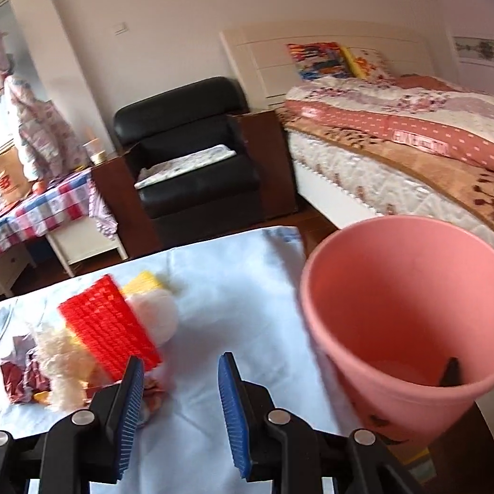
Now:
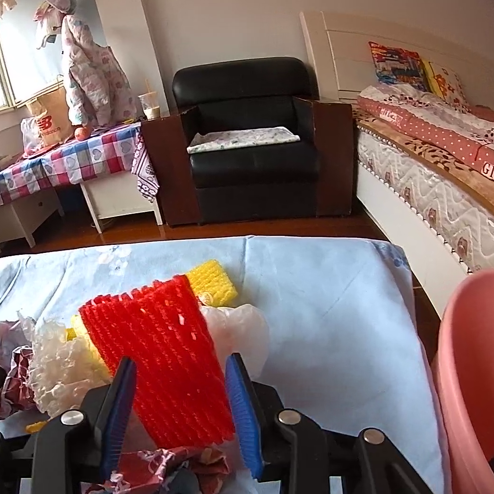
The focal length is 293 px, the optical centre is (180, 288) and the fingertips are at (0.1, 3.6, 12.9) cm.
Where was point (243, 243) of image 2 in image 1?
[168, 254]
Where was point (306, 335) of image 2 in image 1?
[212, 305]
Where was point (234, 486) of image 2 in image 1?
[169, 400]
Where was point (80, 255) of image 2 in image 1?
[55, 289]
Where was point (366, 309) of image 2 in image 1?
[255, 277]
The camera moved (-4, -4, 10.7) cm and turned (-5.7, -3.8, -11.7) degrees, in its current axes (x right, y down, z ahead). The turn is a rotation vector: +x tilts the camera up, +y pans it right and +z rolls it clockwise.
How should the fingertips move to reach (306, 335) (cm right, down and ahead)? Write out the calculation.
In image 1: (212, 305)
Lens distortion: too large to triangulate
Depth by eye: about 20.0 cm
Right of the camera: about 9.3 cm
Down from the camera: about 3.5 cm
Offset = (right, down, depth) - fingertips = (9.3, 3.5, 20.0) - (0.1, 3.6, 12.9) = (9.2, -0.1, 7.1) cm
Between the fingers? no
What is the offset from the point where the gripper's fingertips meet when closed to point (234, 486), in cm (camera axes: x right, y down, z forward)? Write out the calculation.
In image 1: (169, 400)
Lens distortion: too large to triangulate
Depth by eye: about 13.2 cm
Right of the camera: about 3.0 cm
Down from the camera: about 10.9 cm
Offset = (right, down, depth) - fingertips = (3.0, 10.9, 13.2) - (0.1, 3.6, 12.9) = (2.9, 7.3, 0.3) cm
Between the fingers? no
